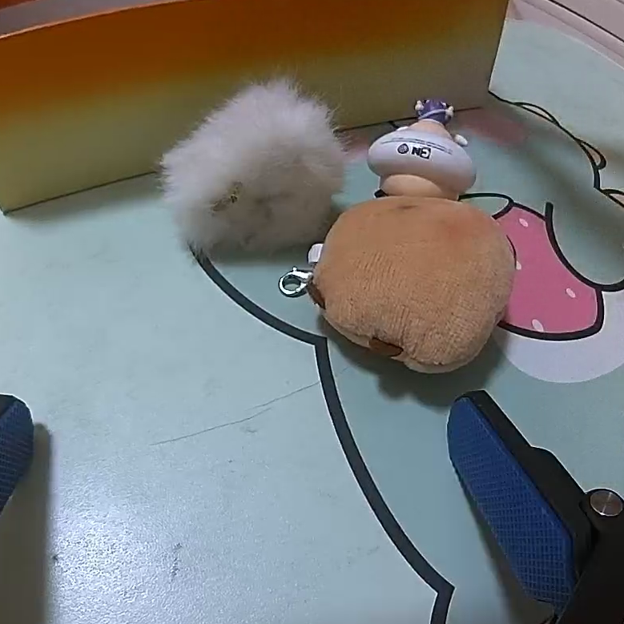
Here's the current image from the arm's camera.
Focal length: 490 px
In this picture, how far from the camera is the orange-to-yellow box located at (87, 65)?

The depth is 0.140 metres.

Before I pick it up, is the fluffy white pom-pom located at (256, 180) wider than 0.04 metres? Yes or no?

yes

Find the distance between the fluffy white pom-pom located at (256, 180) and the camera.

Close to 0.131 metres.

